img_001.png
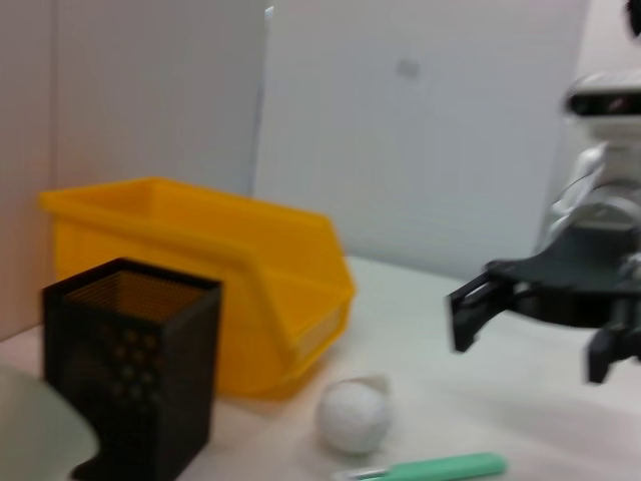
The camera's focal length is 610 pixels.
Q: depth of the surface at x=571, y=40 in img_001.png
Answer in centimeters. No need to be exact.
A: 74
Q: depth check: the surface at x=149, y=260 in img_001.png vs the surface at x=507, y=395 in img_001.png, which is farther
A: surface at x=507, y=395 in img_001.png
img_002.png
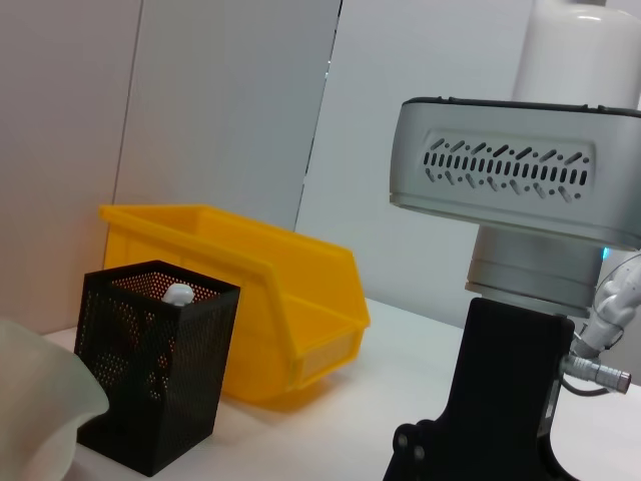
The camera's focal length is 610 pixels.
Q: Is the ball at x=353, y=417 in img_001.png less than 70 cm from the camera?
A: yes
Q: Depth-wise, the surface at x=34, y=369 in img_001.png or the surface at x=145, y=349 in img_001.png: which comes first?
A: surface at x=145, y=349 in img_001.png
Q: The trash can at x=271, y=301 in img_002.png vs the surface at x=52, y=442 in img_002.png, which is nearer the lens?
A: surface at x=52, y=442 in img_002.png
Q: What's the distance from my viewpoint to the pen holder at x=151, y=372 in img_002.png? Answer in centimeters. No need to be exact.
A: 36
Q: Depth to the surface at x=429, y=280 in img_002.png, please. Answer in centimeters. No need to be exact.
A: 87
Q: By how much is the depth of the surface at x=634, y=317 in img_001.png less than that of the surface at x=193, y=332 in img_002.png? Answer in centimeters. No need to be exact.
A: 6
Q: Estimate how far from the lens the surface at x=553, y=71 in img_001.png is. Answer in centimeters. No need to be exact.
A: 75
